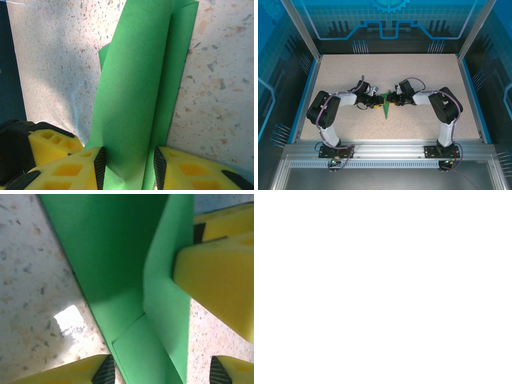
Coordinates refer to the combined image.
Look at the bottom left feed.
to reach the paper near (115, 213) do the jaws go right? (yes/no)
no
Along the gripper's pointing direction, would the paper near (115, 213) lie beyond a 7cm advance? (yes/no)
no
